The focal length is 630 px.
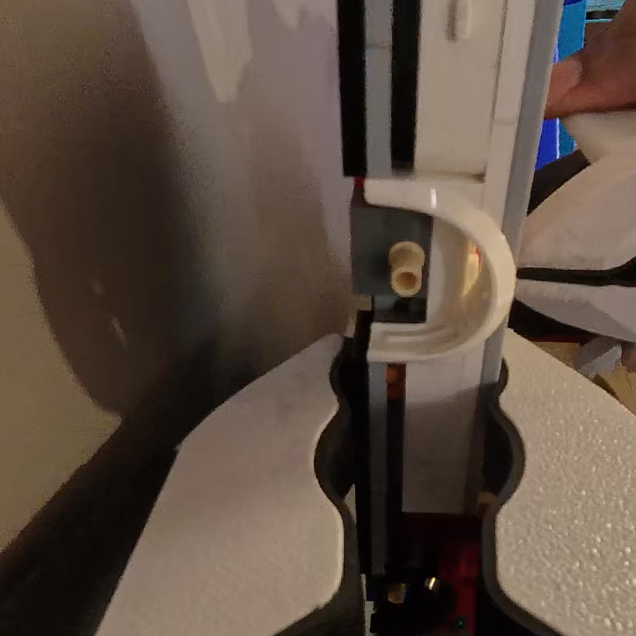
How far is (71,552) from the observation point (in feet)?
0.27

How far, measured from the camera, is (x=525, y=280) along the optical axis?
0.455 feet

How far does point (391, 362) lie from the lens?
0.345 feet

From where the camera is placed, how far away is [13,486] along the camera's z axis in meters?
0.09

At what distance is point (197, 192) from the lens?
0.14 meters

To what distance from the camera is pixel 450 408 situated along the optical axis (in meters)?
0.10

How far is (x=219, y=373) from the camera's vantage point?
0.14 metres
